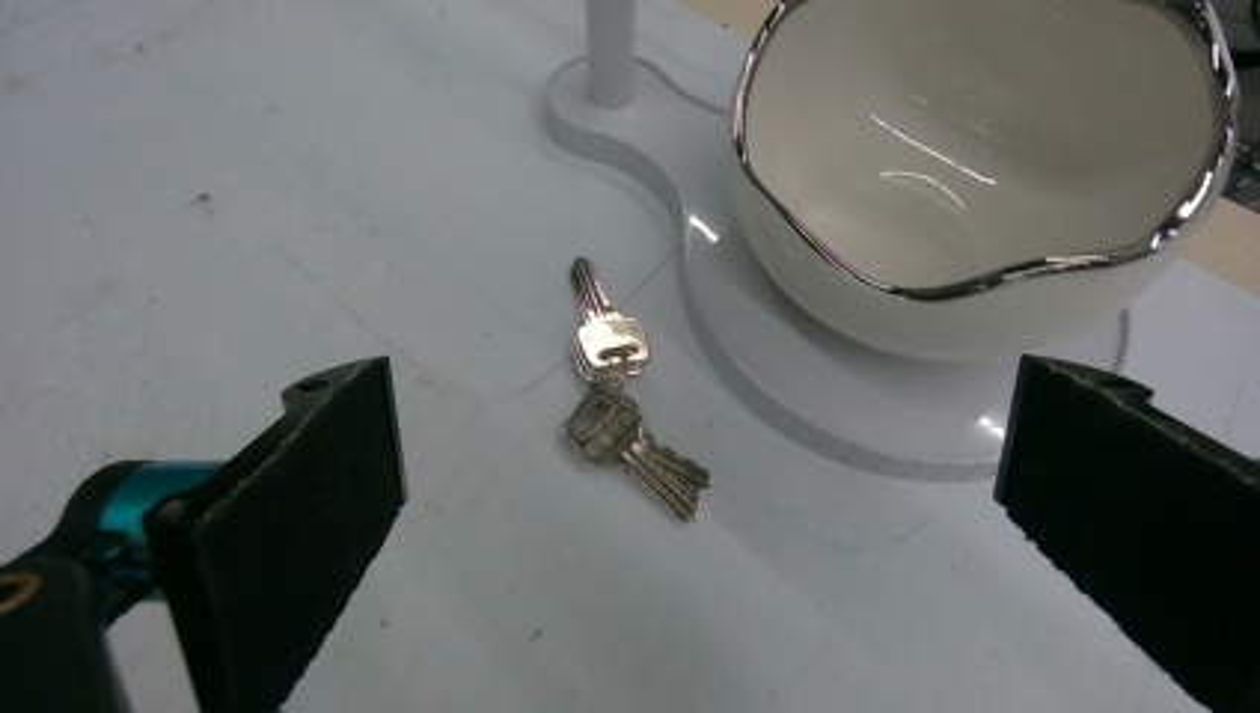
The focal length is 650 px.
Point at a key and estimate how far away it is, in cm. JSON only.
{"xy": [604, 432], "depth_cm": 21.3}
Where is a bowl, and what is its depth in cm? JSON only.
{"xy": [985, 141], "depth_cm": 23.1}
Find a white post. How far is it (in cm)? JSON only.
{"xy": [613, 37], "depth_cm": 25.7}
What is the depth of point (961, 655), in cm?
18.9
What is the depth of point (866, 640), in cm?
19.0
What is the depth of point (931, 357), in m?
0.189
